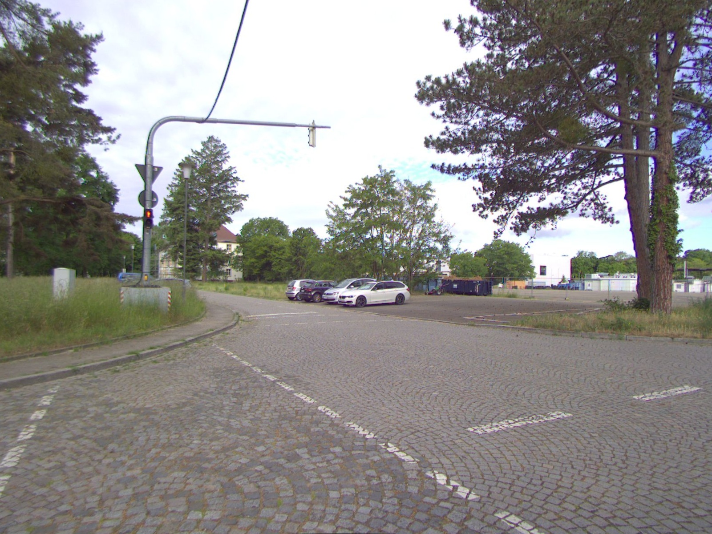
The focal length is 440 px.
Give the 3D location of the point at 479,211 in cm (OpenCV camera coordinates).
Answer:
(626, -271, 2249)

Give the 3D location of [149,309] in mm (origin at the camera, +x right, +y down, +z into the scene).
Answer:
(-6038, 1178, 12620)

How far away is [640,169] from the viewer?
18640 millimetres

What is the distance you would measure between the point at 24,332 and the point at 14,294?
120 cm

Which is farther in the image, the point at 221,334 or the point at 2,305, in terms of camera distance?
the point at 221,334

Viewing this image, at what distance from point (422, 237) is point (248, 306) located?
20316 millimetres

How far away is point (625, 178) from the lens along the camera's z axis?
704 inches

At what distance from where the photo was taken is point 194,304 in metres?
16.2

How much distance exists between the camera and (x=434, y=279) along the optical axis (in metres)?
43.1

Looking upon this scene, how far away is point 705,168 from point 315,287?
70.3 ft

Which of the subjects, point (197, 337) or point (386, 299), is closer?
point (197, 337)

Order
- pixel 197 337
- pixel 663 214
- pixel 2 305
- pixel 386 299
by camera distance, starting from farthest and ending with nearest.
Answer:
pixel 386 299 > pixel 663 214 > pixel 197 337 > pixel 2 305

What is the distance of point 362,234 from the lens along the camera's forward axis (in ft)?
124

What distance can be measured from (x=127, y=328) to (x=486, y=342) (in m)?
8.67

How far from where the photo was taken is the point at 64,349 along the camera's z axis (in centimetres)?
831

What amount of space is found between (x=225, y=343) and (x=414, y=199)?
30.7 m

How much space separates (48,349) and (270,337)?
14.9 feet

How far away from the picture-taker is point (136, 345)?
29.2 ft

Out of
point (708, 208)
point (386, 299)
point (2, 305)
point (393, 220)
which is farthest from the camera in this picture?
point (393, 220)

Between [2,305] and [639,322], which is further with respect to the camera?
[639,322]

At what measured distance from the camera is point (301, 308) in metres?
19.7

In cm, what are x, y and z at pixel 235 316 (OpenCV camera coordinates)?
(-438, 171, 1578)

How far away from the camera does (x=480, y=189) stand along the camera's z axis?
2069 centimetres
